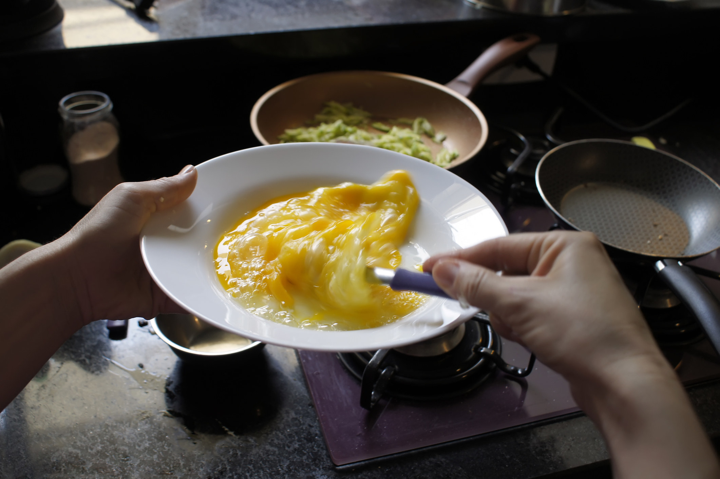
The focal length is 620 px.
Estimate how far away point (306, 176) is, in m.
0.49
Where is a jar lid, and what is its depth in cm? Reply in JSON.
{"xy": [43, 179], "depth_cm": 62.4}
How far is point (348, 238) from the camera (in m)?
0.45
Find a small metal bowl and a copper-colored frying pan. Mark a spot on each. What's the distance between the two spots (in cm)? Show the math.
Small metal bowl: at (203, 340), depth ≈ 50.0 cm
Copper-colored frying pan: at (392, 98), depth ≈ 68.9 cm
Difference in the image plane ≈ 28.8 cm
Depth difference = 68.9 - 50.0 = 18.9 cm
Total distance = √(difference in the image plane² + depth difference²) = √(28.8² + 18.9²) = 34.4 cm
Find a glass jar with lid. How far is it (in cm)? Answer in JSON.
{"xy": [90, 145], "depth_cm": 59.5}
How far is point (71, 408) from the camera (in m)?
0.45
